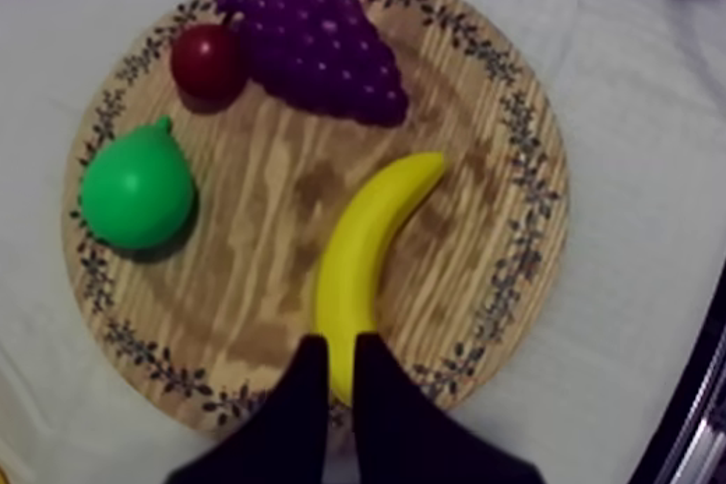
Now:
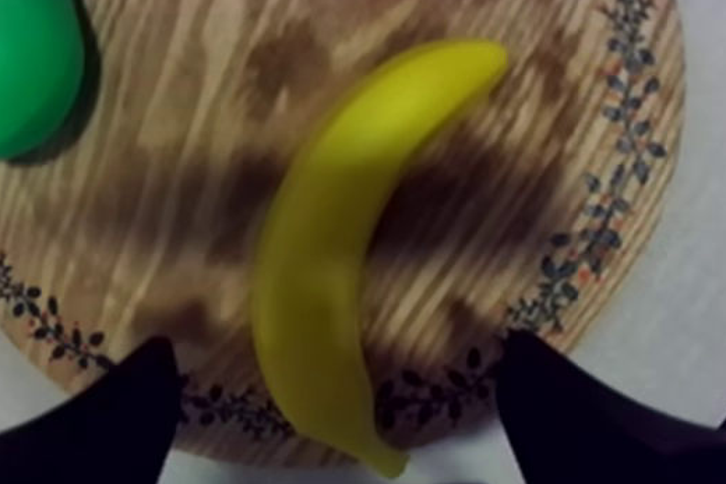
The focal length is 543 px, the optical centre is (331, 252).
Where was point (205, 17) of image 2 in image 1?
[264, 164]
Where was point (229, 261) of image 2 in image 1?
[292, 310]
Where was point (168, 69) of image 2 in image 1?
[243, 197]
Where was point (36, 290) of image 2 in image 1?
[154, 344]
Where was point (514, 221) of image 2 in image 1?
[469, 258]
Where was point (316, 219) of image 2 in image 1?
[344, 260]
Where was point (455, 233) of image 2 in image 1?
[433, 272]
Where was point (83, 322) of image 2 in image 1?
[189, 363]
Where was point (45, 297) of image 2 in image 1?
[160, 349]
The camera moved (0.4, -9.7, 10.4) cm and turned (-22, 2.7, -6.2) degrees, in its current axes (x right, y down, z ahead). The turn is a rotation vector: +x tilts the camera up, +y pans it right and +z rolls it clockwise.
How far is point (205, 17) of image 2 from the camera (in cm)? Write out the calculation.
Same point in image 1: (264, 164)
Lens distortion: too large to triangulate
Estimated depth ≈ 20.1 cm
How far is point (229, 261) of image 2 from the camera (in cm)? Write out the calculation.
Same point in image 1: (292, 310)
Lens distortion: small
Corrected for the turn = (292, 310) rotated by (22, -2.7, 6.2) degrees = (269, 91)
Parallax in y = 91 - 261 = -170 px
Pixels from centre = 91 - 252 = -161 px
Depth = (focal length · move down - pixels from centre · move ahead) / parallax = (543 · (-9.7) - (-161) · 10.4) / (-170) = (-5267.1 - (-1674.4)) / (-170) = -3592.7 / (-170) = 21.1 cm
